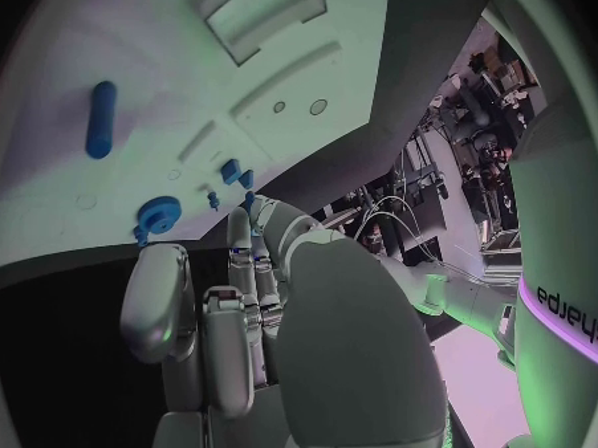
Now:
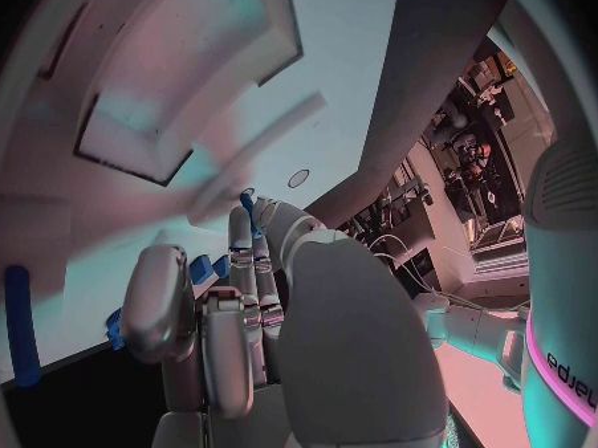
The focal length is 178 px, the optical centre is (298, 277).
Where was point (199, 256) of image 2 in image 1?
[231, 160]
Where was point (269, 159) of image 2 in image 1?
[299, 82]
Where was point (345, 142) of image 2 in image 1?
[357, 88]
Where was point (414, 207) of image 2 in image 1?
[428, 194]
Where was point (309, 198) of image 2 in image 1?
[326, 137]
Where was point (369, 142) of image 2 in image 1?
[378, 96]
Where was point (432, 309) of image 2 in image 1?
[433, 274]
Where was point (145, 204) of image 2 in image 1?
[207, 91]
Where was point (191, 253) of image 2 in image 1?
[225, 155]
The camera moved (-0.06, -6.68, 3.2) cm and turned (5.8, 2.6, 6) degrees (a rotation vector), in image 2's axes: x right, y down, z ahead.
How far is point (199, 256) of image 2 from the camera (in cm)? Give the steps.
Match in image 1: (231, 160)
Lens distortion: too large to triangulate
Depth ≈ 16.2 cm
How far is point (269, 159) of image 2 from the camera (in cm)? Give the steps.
Match in image 1: (299, 82)
Lens distortion: too large to triangulate
Depth ≈ 10.8 cm
